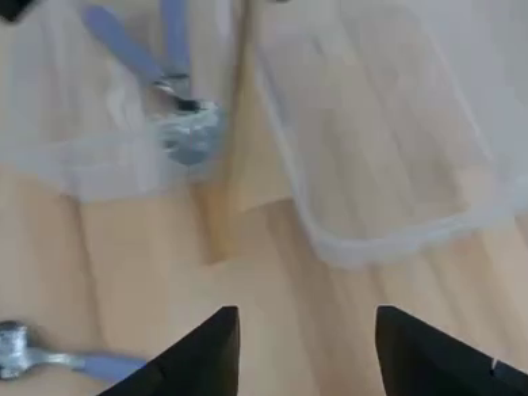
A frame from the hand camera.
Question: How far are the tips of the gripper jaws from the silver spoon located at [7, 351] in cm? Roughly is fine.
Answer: About 23 centimeters straight-line.

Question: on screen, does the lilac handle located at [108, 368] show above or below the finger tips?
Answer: The lilac handle located at [108, 368] appears below the finger tips in the camera image.

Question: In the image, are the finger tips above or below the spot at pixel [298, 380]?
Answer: The finger tips appear above the spot at pixel [298, 380] in the image.

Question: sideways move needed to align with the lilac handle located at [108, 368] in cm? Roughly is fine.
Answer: Approximately 11 centimeters to the left.

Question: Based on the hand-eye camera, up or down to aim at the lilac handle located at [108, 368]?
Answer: The gripper should go down.

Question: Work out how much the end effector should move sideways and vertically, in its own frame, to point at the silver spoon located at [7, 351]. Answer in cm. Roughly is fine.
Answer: Move the gripper 17 centimeters to the left and 10 centimeters down.

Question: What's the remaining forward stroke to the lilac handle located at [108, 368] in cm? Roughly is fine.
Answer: Something like 12 centimeters.

